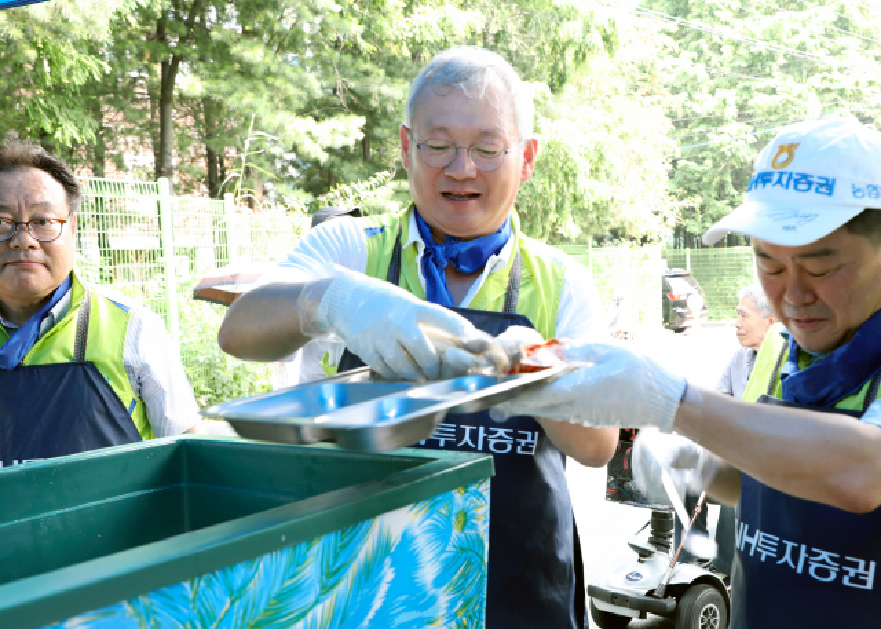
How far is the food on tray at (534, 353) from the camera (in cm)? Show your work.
Endpoints: (510, 366), (561, 352)
Real size ≈ 8.6 cm
Size in the image = √((561 - 510)² + (366 - 352)²) = 53 px
Focal length ≈ 850 px
Distance = focal length · real size / size in the image = 850 · 8.6 / 53 = 137.9 cm
